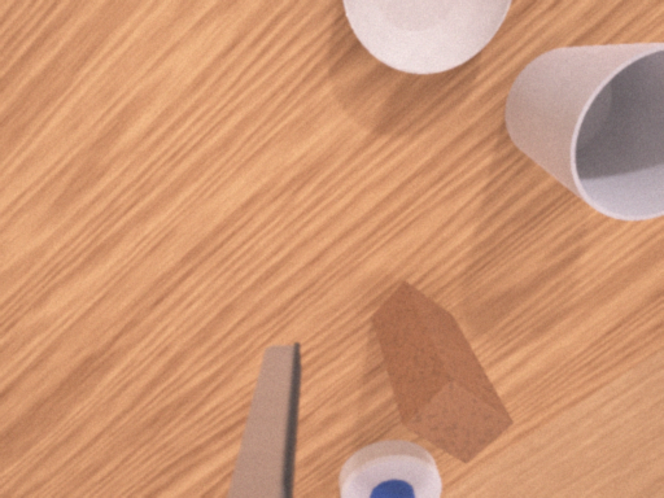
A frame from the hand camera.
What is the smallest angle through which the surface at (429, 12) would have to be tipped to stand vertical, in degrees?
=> 90°
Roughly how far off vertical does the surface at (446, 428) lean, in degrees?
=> 90°
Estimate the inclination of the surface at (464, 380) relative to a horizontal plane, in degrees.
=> 90°
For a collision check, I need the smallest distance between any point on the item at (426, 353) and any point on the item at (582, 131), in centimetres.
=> 11.5 cm
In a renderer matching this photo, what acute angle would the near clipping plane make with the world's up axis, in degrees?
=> 65°
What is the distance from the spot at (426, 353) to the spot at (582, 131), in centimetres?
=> 18.4 cm
